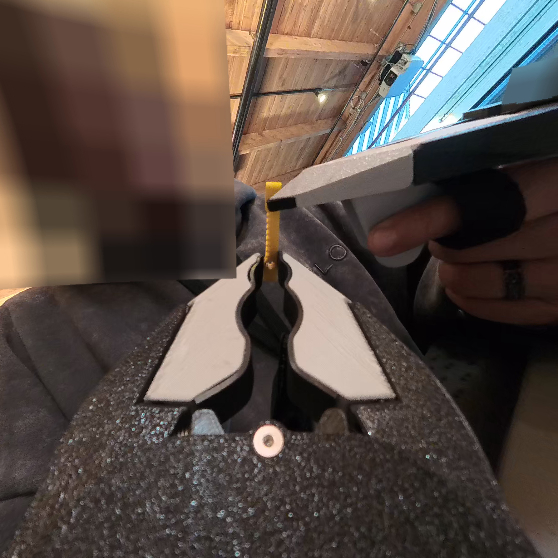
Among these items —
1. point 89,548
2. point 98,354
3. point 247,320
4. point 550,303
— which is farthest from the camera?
point 98,354

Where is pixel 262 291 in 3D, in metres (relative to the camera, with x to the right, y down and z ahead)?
(-0.020, 0.014, 0.276)

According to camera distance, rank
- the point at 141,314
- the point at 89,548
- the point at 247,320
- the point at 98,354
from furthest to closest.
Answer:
the point at 141,314, the point at 98,354, the point at 247,320, the point at 89,548

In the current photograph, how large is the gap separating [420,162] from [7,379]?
13.59 inches

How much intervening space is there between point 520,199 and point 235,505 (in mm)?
138

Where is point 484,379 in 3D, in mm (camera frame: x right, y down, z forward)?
(173, 85, 219)

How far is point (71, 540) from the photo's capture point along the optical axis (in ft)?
0.12

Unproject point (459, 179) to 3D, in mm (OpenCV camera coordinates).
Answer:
(76, -42, 109)

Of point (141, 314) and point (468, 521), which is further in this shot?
point (141, 314)

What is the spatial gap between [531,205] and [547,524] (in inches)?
6.27

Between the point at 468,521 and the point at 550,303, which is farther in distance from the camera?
the point at 550,303

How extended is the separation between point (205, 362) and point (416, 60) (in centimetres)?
534.9

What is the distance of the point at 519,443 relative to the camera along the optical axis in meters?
0.17

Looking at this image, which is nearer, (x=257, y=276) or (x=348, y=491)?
(x=348, y=491)

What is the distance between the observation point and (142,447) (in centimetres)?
5.3

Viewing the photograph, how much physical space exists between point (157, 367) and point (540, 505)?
21.0 centimetres

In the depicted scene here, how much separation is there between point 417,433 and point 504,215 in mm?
97

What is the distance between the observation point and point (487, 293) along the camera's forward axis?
0.14 meters

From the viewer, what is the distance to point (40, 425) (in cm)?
20.2

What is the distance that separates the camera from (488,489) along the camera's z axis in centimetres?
4.9

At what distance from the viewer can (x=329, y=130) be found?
4.88 m

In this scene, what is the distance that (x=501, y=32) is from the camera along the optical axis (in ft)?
14.22

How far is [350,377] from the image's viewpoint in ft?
0.23
